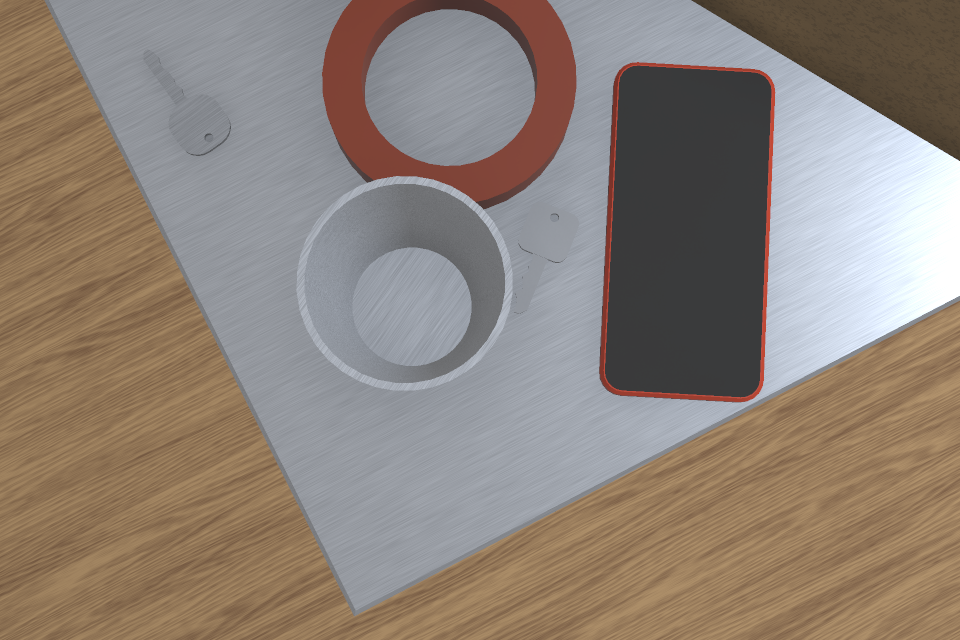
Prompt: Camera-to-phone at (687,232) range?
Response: 0.707 m

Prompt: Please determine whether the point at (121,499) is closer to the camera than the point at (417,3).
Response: no

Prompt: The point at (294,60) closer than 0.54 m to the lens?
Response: no

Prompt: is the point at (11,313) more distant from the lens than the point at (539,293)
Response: yes

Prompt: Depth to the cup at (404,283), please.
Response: 0.707 m

